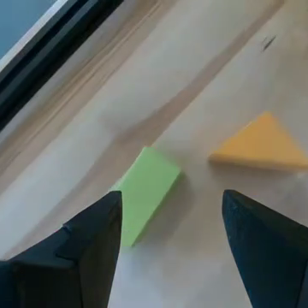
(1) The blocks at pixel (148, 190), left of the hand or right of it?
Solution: Left
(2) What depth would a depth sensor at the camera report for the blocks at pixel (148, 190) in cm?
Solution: ~18.1cm
